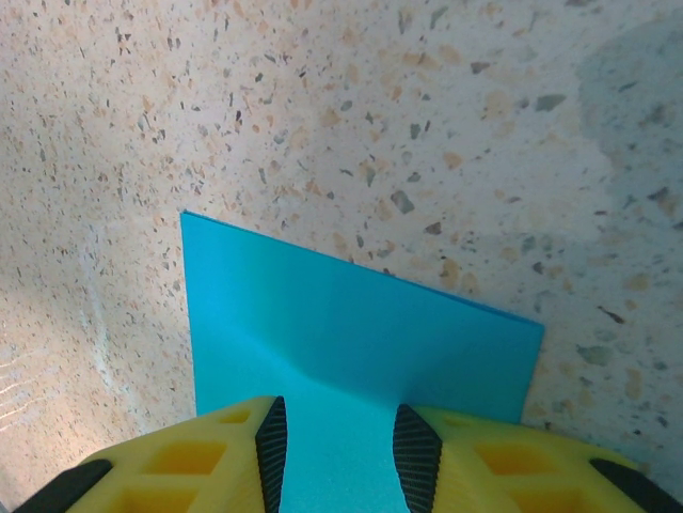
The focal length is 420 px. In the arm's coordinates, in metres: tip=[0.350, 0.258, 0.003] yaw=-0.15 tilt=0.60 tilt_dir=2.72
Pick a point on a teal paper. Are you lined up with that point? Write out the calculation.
Teal paper: pixel (323, 331)
Going straight down, the gripper lands at: (360, 404)
Gap right in the picture ≈ -0.010 m
Gap up in the picture ≈ 0.016 m
Picture right, in the arm's axes = (cos(yaw), sin(yaw)) = (cos(-0.15), sin(-0.15)) = (0.989, -0.149)
Picture up, in the arm's axes = (-sin(yaw), cos(yaw)) = (0.149, 0.989)
Move = gap right × picture right + gap up × picture up = -0.010 × (0.989, -0.149) + 0.016 × (0.149, 0.989) = (-0.008, 0.017) m
Target = tip + move = (0.350, 0.258) + (-0.008, 0.017) = (0.342, 0.275) m
Length of the move = √((-0.008)² + 0.017²) = 0.019 m
Lined up (within 0.02 m)? 0.019 < 0.02, so yes
